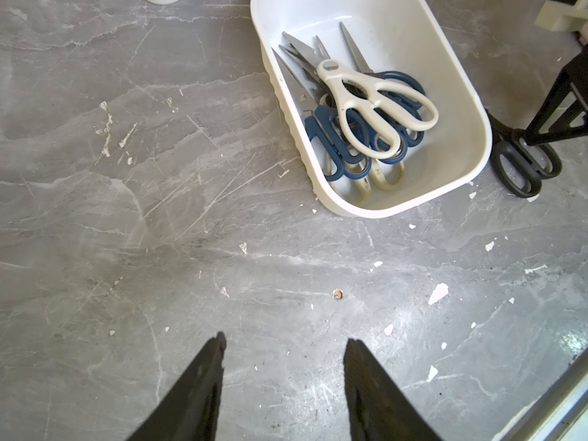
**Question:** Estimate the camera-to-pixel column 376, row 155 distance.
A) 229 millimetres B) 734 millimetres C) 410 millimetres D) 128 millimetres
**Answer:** A) 229 millimetres

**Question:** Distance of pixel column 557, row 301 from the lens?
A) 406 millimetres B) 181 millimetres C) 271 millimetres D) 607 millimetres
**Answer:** C) 271 millimetres

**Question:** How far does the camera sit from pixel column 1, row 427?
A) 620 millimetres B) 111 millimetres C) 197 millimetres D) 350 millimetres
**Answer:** C) 197 millimetres

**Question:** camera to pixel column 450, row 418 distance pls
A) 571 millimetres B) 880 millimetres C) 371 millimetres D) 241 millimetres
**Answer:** D) 241 millimetres

